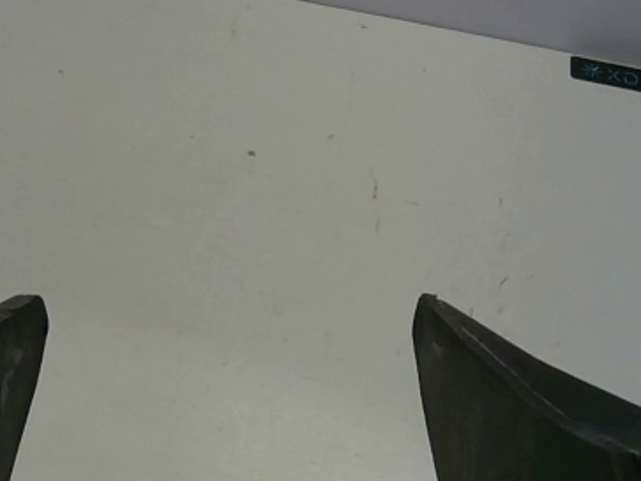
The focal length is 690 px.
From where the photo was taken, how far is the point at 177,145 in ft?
1.966

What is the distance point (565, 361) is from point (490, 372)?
445 millimetres

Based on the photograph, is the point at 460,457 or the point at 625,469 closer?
the point at 625,469

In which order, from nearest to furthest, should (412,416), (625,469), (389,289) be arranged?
(625,469) < (412,416) < (389,289)

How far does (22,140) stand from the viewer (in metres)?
0.587

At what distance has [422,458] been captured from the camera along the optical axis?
0.468 metres

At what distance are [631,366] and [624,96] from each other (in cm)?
28.9

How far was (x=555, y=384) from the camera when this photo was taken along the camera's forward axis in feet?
0.327

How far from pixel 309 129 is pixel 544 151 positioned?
21.1cm

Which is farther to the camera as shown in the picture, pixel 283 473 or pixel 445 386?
pixel 283 473

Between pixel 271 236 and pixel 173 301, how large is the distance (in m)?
0.096

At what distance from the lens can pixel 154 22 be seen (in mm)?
688

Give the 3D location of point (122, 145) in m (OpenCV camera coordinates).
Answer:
(-0.174, -0.083, 0.593)

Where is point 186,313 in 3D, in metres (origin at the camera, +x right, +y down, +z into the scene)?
(-0.100, 0.054, 0.509)

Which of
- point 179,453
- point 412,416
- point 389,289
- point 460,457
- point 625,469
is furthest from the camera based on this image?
point 389,289

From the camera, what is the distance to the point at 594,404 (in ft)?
0.306

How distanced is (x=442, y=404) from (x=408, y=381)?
0.375 metres

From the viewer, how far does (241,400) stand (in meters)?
0.476

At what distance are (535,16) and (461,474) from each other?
2.142 ft

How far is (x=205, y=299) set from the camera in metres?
0.517

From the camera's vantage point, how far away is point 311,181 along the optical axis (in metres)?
0.591

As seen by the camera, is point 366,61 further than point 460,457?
Yes

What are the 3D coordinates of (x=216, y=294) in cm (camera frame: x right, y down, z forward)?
(-8.0, 4.1, 52.1)
